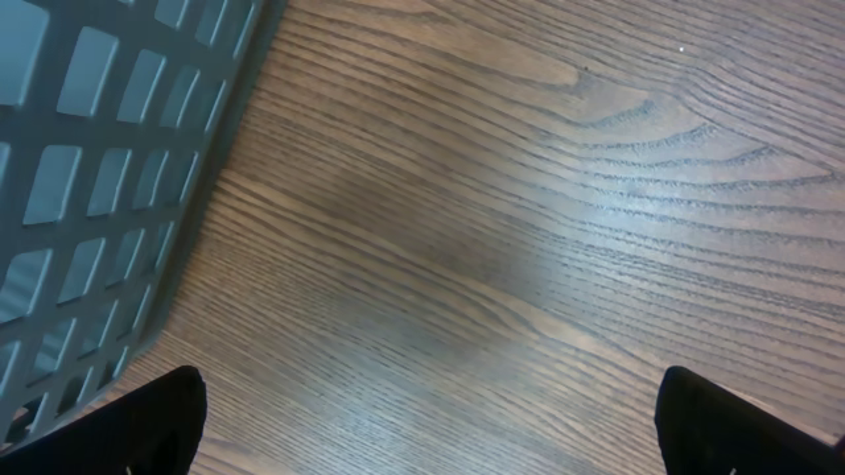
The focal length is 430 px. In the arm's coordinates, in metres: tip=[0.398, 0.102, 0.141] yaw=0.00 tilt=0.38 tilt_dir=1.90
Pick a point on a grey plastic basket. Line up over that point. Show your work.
Grey plastic basket: pixel (130, 71)
Where the gripper would land: (457, 273)
Gap right in the picture ~ -0.107 m
Gap up in the picture ~ 0.084 m
Picture right, in the arm's axes = (cos(yaw), sin(yaw)) = (cos(0.00), sin(0.00)) = (1.000, 0.000)
Picture up, in the arm's axes = (-sin(yaw), cos(yaw)) = (0.000, 1.000)
Move = gap right * picture right + gap up * picture up = -0.107 * (1.000, 0.000) + 0.084 * (0.000, 1.000) = (-0.107, 0.084) m
New position = tip + move = (0.398, 0.102) + (-0.107, 0.084) = (0.291, 0.186) m
Length of the move = sqrt((-0.107)**2 + 0.084**2) = 0.136 m
Lined up before moving (within 0.02 m)? 0.136 >= 0.02, so no
